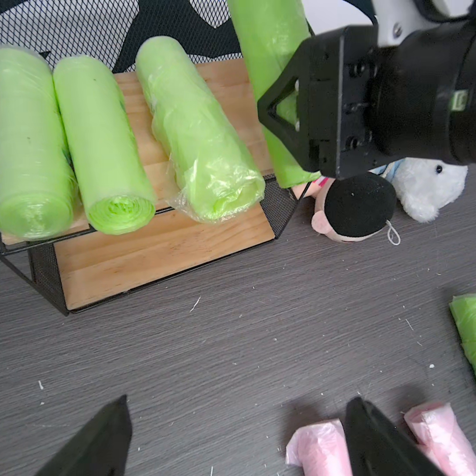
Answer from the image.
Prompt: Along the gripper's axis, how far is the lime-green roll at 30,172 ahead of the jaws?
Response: 12.5 centimeters ahead.

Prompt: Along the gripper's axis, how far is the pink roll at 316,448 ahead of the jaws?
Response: 12.3 centimeters ahead.

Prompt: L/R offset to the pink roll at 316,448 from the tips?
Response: I'd say 8.6 centimeters to the right.

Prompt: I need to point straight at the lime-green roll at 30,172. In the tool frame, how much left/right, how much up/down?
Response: It's 12.8 centimeters to the left and 4.7 centimeters up in the gripper's frame.

